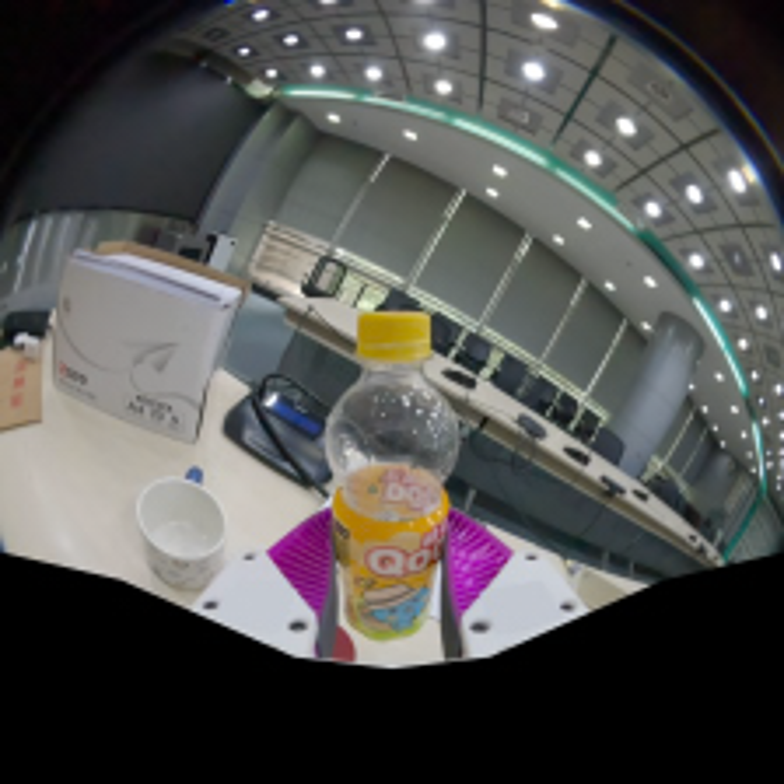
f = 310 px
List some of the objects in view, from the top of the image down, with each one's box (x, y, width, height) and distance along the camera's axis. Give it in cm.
black office chair: [378, 290, 46, 22], 455.7 cm
black office chair: [430, 312, 32, 45], 454.1 cm
black office chair: [455, 332, 35, 42], 487.7 cm
black office chair: [490, 357, 38, 39], 457.8 cm
black office chair: [522, 378, 38, 38], 495.1 cm
black office chair: [550, 392, 28, 38], 521.4 cm
black office chair: [574, 410, 28, 34], 532.8 cm
black office chair: [592, 427, 31, 39], 271.0 cm
white mug: [136, 469, 88, 123], 25.4 cm

